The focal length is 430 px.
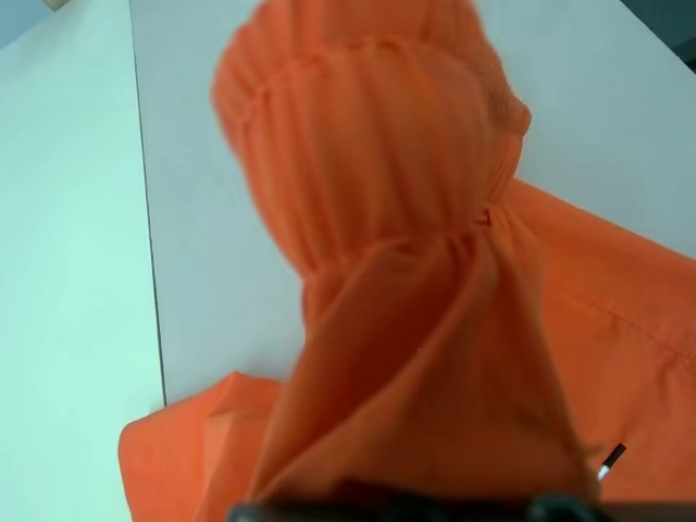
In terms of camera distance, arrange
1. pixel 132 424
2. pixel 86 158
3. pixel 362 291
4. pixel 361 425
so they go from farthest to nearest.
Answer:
pixel 86 158
pixel 132 424
pixel 362 291
pixel 361 425

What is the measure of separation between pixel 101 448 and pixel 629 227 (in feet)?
1.310

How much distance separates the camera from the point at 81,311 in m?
0.401

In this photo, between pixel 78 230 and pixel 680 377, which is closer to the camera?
pixel 680 377

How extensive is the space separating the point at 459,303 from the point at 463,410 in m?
0.028

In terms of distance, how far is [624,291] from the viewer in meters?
0.209

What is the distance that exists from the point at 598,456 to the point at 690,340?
0.068m

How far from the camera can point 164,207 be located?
397 millimetres

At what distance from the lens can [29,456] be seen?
1.219ft

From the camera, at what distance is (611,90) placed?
0.846ft

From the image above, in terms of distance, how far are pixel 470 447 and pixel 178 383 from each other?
0.284 metres

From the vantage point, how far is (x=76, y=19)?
61.9cm

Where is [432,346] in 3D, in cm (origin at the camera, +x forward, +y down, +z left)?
(8.9, 1.8, -1.8)

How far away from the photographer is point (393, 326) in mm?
100

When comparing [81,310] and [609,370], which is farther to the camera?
[81,310]

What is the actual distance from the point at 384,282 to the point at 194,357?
0.821 ft

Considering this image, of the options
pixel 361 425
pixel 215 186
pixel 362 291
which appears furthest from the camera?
pixel 215 186

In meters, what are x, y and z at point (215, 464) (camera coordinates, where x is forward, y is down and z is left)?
(0.221, 0.106, 0.067)

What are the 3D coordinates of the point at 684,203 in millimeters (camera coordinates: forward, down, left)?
(223, -29, -177)

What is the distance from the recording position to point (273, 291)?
12.07 inches

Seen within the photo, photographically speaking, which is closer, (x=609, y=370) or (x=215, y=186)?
(x=609, y=370)

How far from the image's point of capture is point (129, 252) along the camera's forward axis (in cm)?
39.7

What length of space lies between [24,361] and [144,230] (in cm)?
17.8
